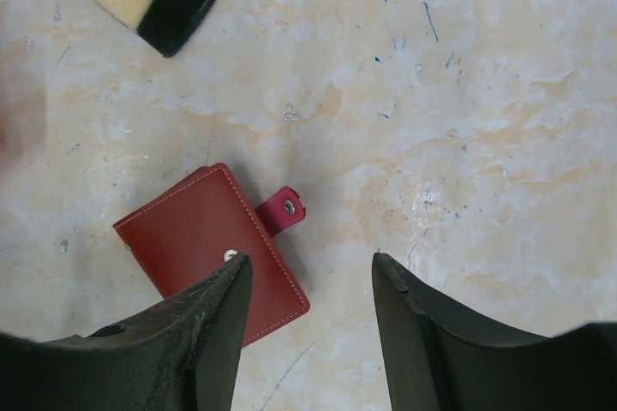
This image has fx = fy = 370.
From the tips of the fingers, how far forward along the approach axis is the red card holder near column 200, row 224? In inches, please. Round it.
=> 2 in
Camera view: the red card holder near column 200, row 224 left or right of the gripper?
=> left
